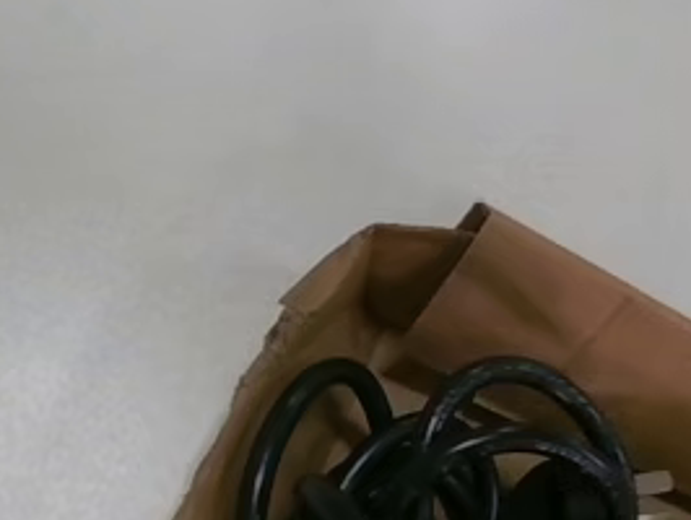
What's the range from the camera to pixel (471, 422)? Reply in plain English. From the viewpoint of this photo, pixel (471, 422) is 27cm away.
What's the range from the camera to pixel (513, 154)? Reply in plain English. From the viewpoint of this photo, pixel (513, 154) is 34cm away.
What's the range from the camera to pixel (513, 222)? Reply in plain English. From the viewpoint of this photo, pixel (513, 222) is 25cm away.
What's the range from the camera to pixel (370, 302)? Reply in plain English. From the viewpoint of this photo, pixel (370, 302) is 28cm away.
